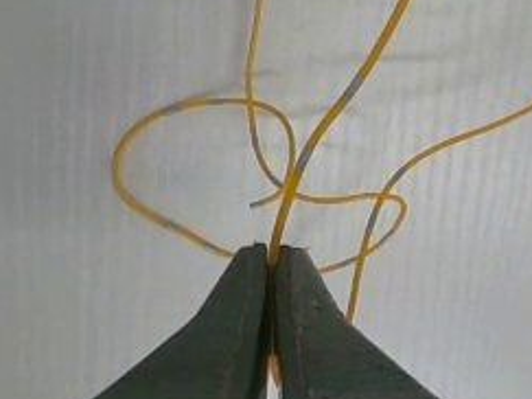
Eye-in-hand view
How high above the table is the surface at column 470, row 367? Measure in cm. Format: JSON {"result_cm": 0.0}
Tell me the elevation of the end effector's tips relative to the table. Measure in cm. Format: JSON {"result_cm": 8.4}
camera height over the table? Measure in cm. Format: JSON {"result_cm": 21.4}
